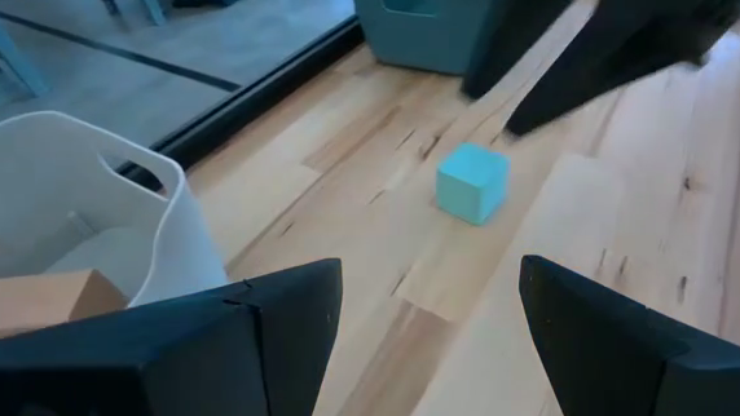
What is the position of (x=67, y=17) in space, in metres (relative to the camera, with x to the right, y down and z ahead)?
(-2.211, -1.402, 3.147)

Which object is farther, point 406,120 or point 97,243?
point 406,120

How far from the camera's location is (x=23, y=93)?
7.731ft

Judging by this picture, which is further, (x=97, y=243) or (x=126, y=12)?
(x=126, y=12)

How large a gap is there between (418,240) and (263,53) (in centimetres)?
238.4

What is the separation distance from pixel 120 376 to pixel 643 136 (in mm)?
317

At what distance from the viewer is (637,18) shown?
142 mm

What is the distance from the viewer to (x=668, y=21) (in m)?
0.138

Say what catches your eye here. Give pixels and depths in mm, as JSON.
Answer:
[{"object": "cyan cube", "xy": [474, 181], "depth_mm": 218}]

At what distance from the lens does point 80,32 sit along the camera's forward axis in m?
2.919

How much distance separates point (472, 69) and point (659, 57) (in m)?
0.078

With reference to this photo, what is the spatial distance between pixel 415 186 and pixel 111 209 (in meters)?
0.181

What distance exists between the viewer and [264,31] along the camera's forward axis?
8.460 ft

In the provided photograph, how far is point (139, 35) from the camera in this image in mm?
2772

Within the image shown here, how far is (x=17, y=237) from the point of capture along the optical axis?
238mm

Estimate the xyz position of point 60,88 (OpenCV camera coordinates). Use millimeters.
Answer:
(-1689, -655, 2349)

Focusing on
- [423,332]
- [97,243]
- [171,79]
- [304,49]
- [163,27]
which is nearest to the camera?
[423,332]

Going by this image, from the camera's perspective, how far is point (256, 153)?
311mm
